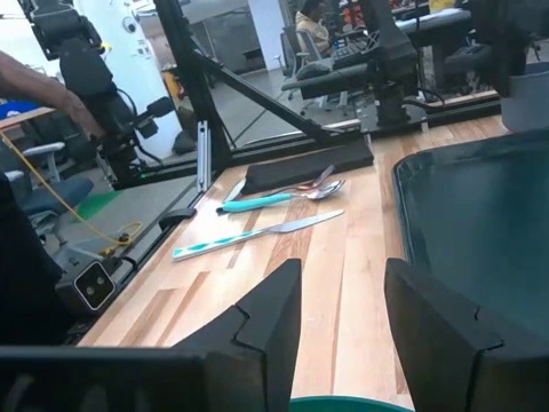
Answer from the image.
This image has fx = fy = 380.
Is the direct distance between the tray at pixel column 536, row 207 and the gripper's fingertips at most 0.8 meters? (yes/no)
yes

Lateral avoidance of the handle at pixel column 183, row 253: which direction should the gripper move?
right

